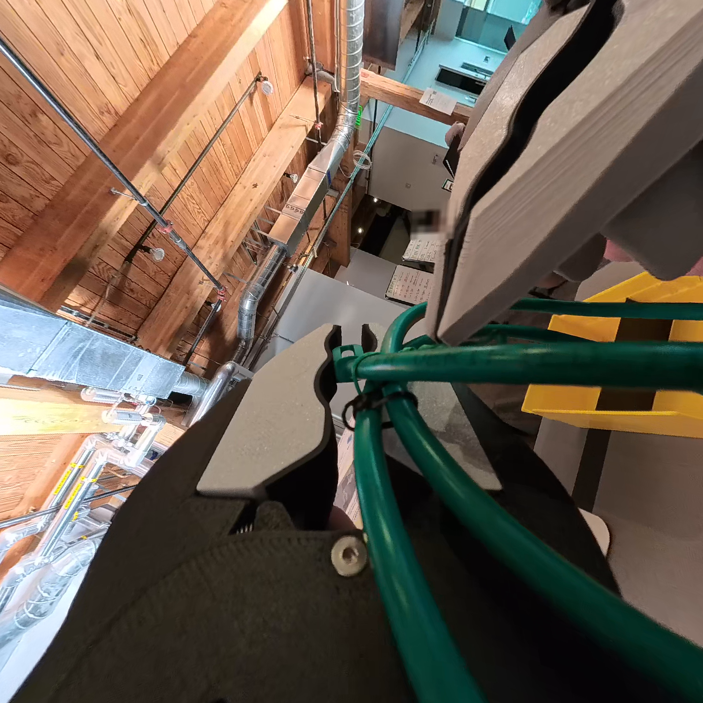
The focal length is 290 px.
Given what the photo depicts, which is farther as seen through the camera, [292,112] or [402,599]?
[292,112]

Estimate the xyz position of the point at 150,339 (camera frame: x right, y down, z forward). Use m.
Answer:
(-2.026, -0.124, 2.976)

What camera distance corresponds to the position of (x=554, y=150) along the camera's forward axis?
0.054m

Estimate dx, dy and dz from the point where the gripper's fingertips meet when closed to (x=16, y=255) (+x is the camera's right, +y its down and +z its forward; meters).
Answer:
(-2.057, -0.579, 1.667)

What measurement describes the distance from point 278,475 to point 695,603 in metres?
0.497

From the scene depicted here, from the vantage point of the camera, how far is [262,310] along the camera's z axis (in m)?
4.645

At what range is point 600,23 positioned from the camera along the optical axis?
72 millimetres

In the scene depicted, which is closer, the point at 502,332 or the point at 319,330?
the point at 502,332

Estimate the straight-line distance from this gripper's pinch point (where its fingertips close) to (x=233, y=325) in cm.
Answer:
452.9

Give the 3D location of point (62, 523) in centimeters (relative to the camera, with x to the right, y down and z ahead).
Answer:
(-226.6, 134.5, 231.2)

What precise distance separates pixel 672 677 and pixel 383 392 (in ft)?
0.182

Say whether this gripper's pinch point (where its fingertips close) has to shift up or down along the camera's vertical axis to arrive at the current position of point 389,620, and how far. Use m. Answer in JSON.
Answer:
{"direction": "down", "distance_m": 0.049}

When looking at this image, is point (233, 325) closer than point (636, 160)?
No

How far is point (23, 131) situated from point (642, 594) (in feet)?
9.806

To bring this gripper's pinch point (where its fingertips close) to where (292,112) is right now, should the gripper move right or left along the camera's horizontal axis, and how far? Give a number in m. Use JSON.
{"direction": "left", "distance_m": 0.750}

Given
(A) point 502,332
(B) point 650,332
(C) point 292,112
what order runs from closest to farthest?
1. (A) point 502,332
2. (B) point 650,332
3. (C) point 292,112

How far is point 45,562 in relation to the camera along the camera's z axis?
228.2 centimetres

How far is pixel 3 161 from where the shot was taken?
5.390 feet

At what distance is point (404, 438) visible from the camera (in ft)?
0.207

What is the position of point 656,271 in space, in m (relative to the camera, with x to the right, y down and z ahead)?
(0.074, -0.019, 0.071)

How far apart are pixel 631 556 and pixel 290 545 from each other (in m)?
0.545

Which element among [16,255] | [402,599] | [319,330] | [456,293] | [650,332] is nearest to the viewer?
[402,599]

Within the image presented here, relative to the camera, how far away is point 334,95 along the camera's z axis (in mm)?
4174

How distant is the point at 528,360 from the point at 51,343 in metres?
2.054

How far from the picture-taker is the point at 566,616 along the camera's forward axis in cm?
4.2

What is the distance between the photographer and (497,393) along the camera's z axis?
2.701 metres

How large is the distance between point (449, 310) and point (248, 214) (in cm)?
384.4
